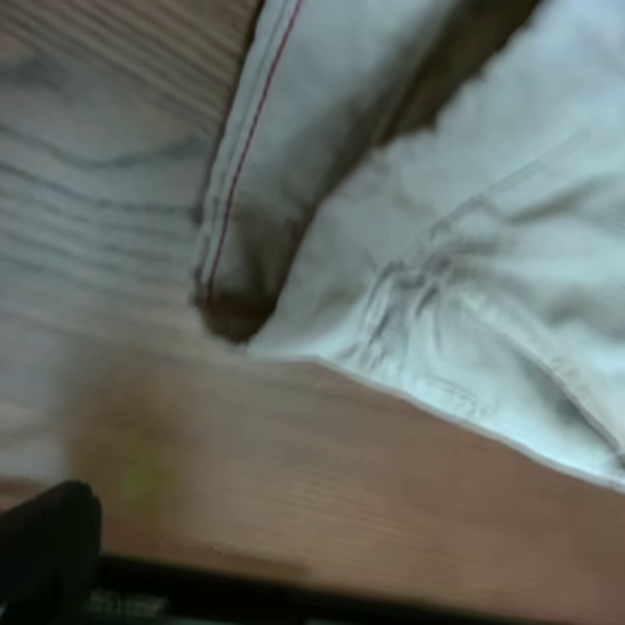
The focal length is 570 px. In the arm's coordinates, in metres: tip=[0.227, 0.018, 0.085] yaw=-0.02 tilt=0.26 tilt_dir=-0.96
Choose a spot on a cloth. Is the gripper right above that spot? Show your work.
Cloth: at (608, 266)
Where the gripper would land: (318, 227)
Gap right in the image ≈ 0.101 m
Gap up in the image ≈ -0.024 m
Image right, in the arm's axes = (cos(yaw), sin(yaw)) = (cos(-0.02), sin(-0.02)) = (1.000, -0.020)
Image up, in the arm's axes = (-sin(yaw), cos(yaw)) = (0.020, 1.000)
Move = gap right * image right + gap up * image up = 0.101 * (1.000, -0.020) + (-0.024) * (0.020, 1.000) = (0.101, -0.026) m
Goal = tip + move = (0.227, 0.018) + (0.101, -0.026) = (0.328, -0.008) m
Distance to move = sqrt(0.101^2 + (-0.026)^2) = 0.104 m
Lined up (within 0.02 m)? 0.104 >= 0.02, so no
